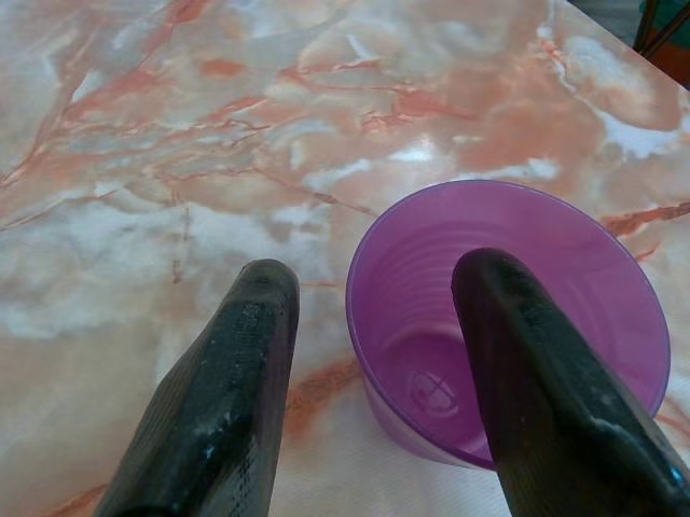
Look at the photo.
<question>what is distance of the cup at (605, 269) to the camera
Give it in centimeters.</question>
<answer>11.9 cm.</answer>
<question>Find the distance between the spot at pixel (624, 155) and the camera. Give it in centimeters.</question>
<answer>25.0 cm.</answer>
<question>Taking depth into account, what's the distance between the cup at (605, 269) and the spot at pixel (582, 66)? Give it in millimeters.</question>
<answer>239 mm.</answer>
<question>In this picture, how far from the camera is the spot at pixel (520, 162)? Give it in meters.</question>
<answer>0.245 m.</answer>
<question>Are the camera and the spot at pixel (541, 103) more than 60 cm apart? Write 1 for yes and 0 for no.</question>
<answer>0</answer>
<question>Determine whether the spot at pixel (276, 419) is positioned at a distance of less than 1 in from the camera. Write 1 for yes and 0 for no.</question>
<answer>0</answer>
